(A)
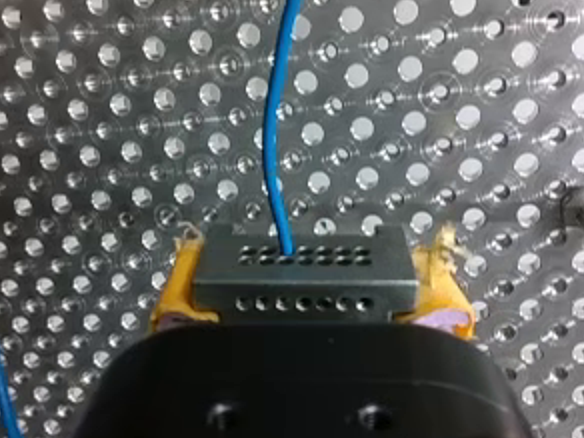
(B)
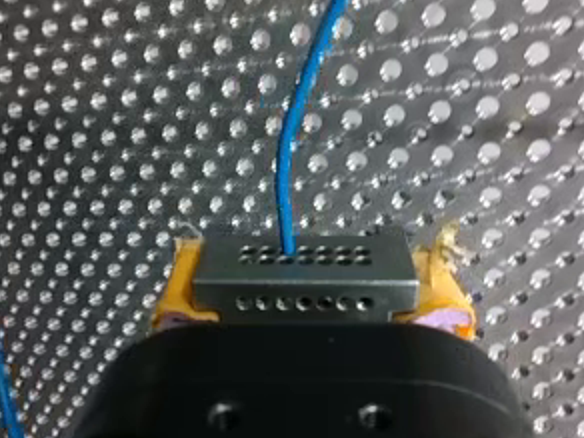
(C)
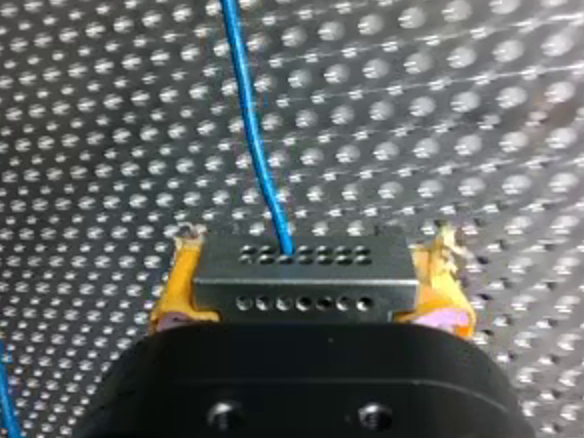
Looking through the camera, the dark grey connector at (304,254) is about 122 mm away.
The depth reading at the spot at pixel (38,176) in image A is 275 mm.
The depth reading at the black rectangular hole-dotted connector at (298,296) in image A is 116 mm.
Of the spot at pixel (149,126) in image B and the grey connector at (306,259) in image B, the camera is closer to the grey connector at (306,259) in image B.
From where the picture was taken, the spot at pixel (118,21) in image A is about 245 mm away.
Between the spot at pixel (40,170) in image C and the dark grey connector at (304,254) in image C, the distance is 323 mm.
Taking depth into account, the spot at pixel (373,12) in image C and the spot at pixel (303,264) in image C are 199 mm apart.
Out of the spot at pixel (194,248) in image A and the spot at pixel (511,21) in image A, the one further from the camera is the spot at pixel (511,21) in image A.
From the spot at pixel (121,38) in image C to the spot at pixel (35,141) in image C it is 99 mm.
